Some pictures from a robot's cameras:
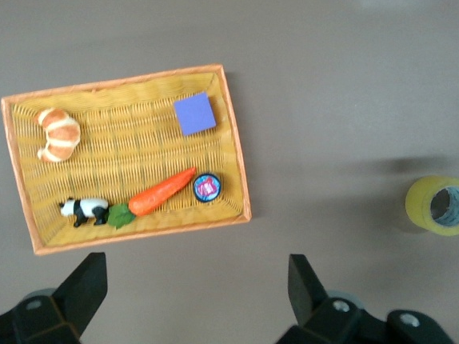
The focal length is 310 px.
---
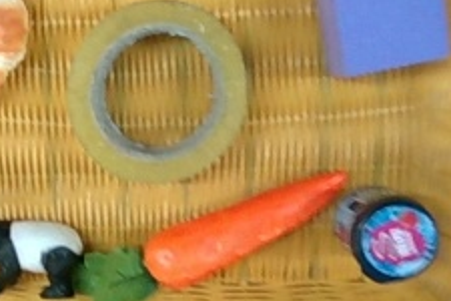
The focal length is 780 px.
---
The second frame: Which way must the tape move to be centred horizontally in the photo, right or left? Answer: right
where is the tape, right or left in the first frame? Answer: right
